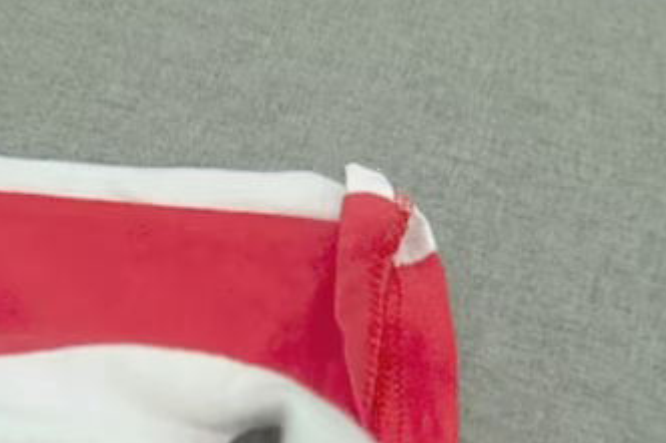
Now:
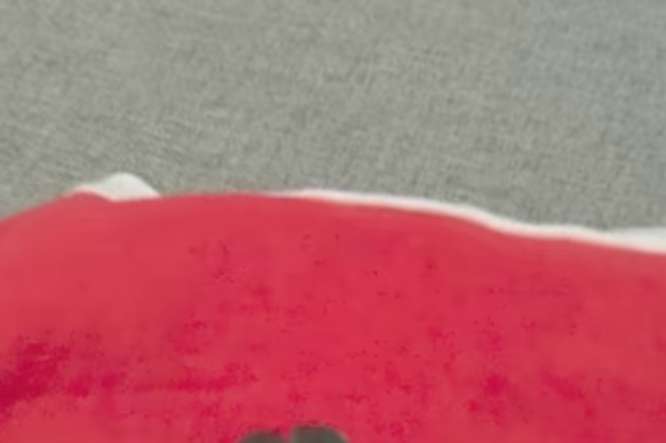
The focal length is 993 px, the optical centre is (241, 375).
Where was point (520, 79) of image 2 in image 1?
[8, 31]
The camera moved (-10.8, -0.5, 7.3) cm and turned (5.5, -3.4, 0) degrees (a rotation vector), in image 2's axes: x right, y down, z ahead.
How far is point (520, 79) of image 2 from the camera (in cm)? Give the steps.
Same point in image 1: (8, 31)
Lens distortion: small
With the camera's turn undone = (8, 31) rotated by (-5.5, 3.4, 0) degrees = (75, 138)
Shift in x = 75 − 520 = -445 px
Pixels from centre = 75 − 241 = -166 px
Depth = (focal length × move right − pixels from centre × move ahead) ÷ shift = (993 × (-10.8) − (-166) × 7.3) ÷ (-445) = (-10724.4 − (-1211.8)) ÷ (-445) = -9512.6 ÷ (-445) = 21.4 cm
